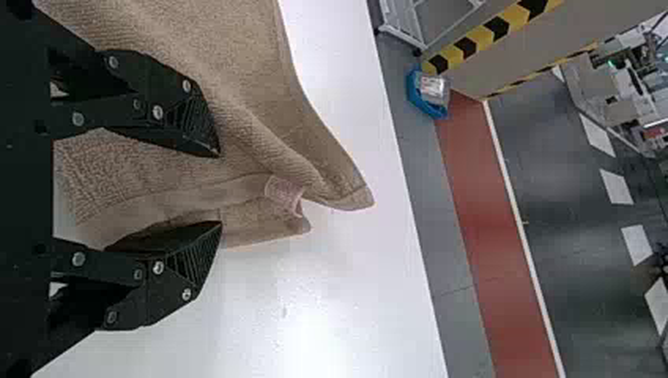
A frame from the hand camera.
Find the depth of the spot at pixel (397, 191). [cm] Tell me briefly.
Close to 34 cm.
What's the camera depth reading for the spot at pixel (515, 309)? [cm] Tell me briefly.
I'd estimate 216 cm.
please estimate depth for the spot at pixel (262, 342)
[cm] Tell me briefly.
It's 21 cm away.
